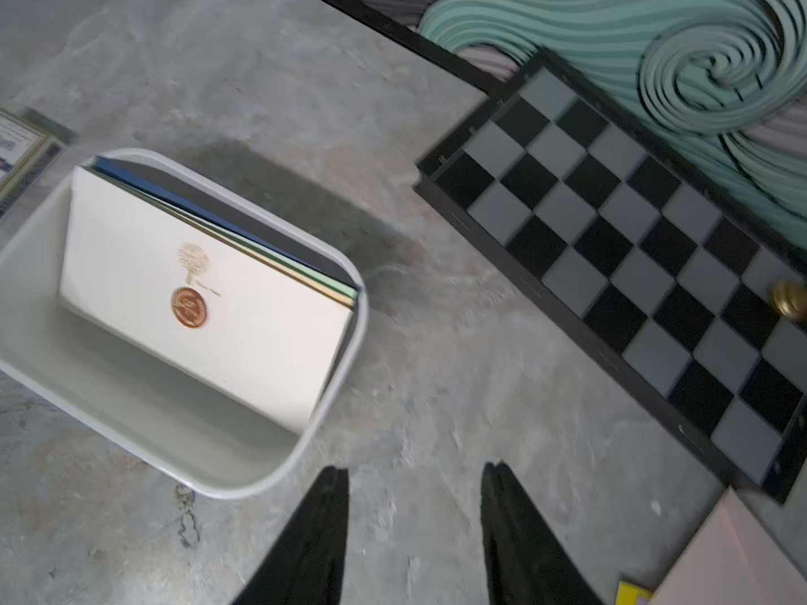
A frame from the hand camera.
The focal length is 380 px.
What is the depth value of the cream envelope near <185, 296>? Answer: 270 millimetres
